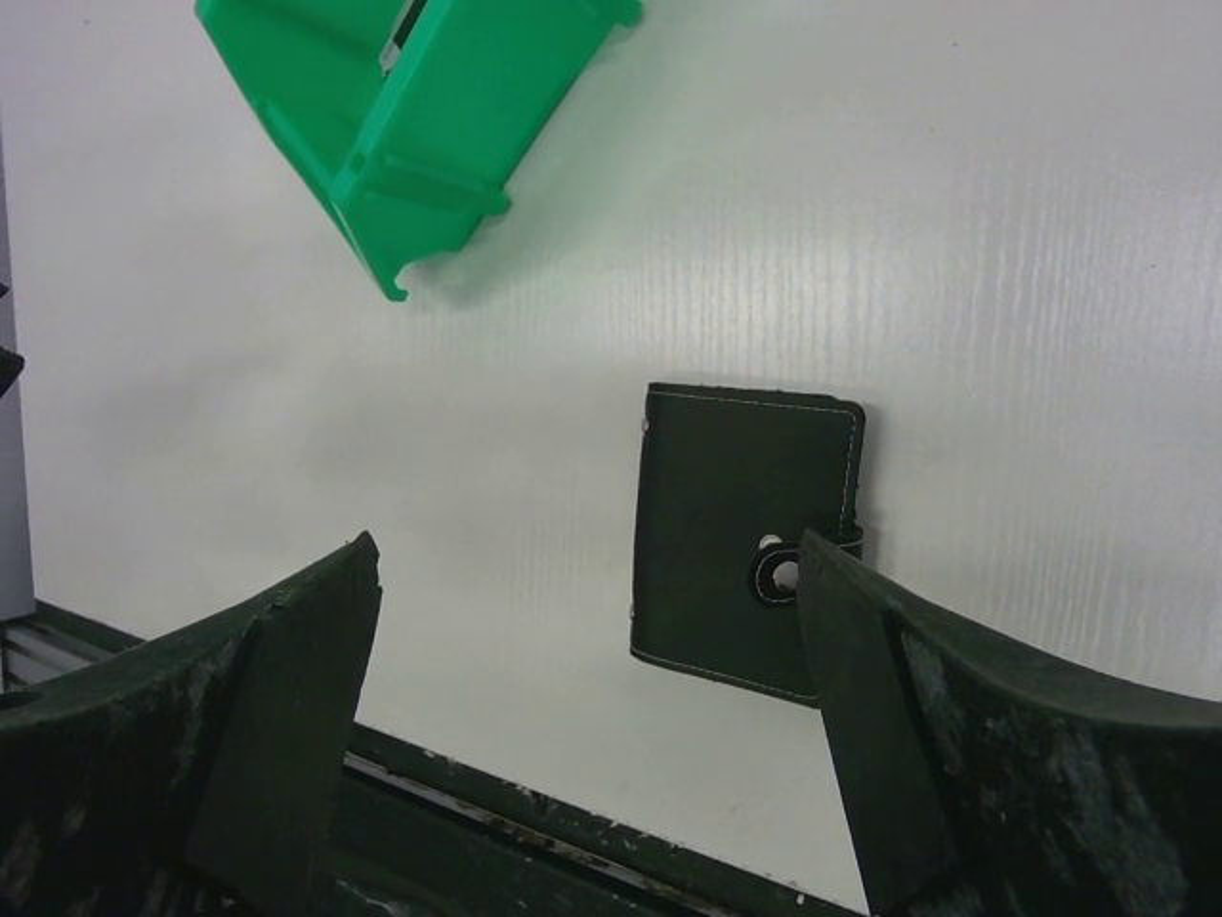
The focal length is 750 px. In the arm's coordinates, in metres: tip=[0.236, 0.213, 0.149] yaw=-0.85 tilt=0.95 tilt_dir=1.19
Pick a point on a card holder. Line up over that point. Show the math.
Card holder: at (749, 469)
Where the gripper would land: (791, 502)
Gap right in the image: about -0.016 m
Gap up in the image: about 0.011 m
Image right, in the arm's axes = (cos(yaw), sin(yaw)) = (cos(-0.85), sin(-0.85)) = (0.660, -0.751)
Image up, in the arm's axes = (-sin(yaw), cos(yaw)) = (0.751, 0.660)
Move = gap right * image right + gap up * image up = -0.016 * (0.660, -0.751) + 0.011 * (0.751, 0.660) = (-0.002, 0.019) m
Goal = tip + move = (0.236, 0.213) + (-0.002, 0.019) = (0.234, 0.232) m
Distance to move = sqrt((-0.002)^2 + 0.019^2) = 0.019 m
Lined up already (within 0.02 m)? 0.019 < 0.02, so yes
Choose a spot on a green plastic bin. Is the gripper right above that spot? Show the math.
Green plastic bin: at (405, 109)
Where the gripper would land: (791, 502)
Gap right in the image: about -0.107 m
Gap up in the image: about 0.130 m
Image right, in the arm's axes = (cos(yaw), sin(yaw)) = (cos(-0.85), sin(-0.85)) = (0.660, -0.751)
Image up, in the arm's axes = (-sin(yaw), cos(yaw)) = (0.751, 0.660)
Move = gap right * image right + gap up * image up = -0.107 * (0.660, -0.751) + 0.130 * (0.751, 0.660) = (0.027, 0.166) m
Goal = tip + move = (0.236, 0.213) + (0.027, 0.166) = (0.263, 0.379) m
Distance to move = sqrt(0.027^2 + 0.166^2) = 0.168 m
Lined up (within 0.02 m)? 0.168 >= 0.02, so no
